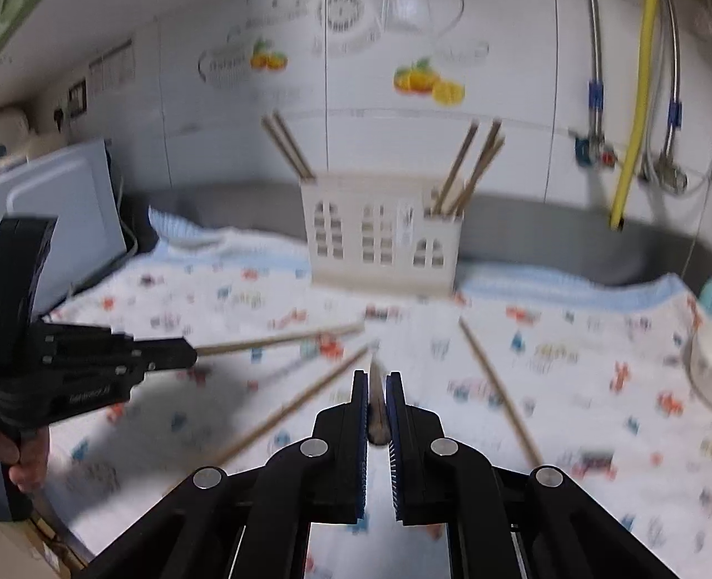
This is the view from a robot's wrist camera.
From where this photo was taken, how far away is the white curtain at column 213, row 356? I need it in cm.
White curtain not found.
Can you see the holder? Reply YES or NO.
YES.
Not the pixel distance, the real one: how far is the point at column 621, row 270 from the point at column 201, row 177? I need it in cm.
About 74.0 cm.
